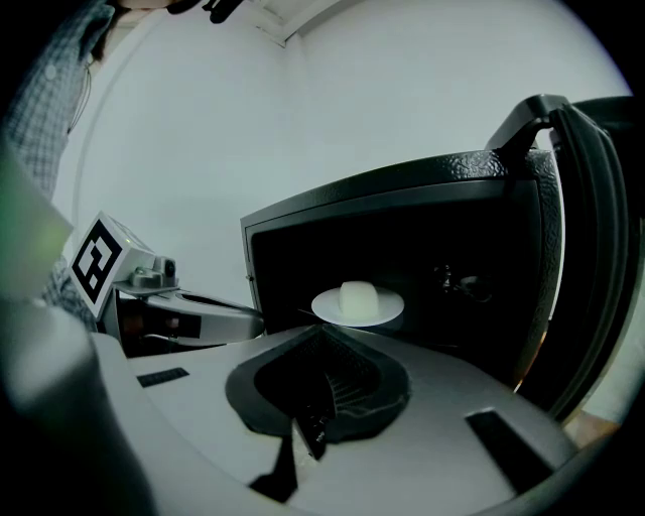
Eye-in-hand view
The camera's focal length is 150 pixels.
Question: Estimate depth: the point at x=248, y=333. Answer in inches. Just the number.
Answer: 5.1

